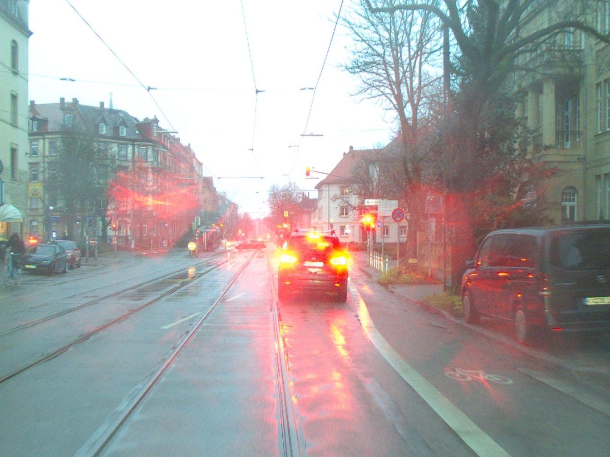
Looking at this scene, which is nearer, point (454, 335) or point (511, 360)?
point (511, 360)

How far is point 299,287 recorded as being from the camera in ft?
61.8

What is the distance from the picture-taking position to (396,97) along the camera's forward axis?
28.4m

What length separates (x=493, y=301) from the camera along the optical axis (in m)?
11.4

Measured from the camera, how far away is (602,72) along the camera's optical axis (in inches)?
1319

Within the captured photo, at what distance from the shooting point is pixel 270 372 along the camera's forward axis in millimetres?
8609

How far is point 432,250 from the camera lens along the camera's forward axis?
4071cm

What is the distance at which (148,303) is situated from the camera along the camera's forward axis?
1813cm

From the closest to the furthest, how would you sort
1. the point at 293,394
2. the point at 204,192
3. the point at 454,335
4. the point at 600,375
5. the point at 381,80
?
the point at 293,394, the point at 600,375, the point at 454,335, the point at 381,80, the point at 204,192

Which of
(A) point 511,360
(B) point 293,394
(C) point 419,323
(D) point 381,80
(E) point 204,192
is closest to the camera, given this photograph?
(B) point 293,394

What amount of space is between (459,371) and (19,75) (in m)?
46.8

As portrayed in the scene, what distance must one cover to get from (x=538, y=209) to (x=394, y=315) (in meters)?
19.8

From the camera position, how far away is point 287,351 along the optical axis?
10397mm

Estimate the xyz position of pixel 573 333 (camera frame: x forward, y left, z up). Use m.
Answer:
(11.21, -4.08, -1.53)

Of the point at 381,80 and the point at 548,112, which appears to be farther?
the point at 548,112

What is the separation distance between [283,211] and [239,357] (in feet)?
172

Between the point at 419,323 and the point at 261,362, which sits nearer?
the point at 261,362

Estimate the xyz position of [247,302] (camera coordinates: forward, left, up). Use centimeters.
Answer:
(1823, 145, -176)

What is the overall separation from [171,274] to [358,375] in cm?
5310

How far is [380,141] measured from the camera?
4873 centimetres

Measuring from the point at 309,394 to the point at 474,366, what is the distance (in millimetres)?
3045

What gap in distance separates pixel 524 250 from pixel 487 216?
61.2 ft

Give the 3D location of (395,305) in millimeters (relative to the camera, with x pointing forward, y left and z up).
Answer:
(18962, -2333, -1909)
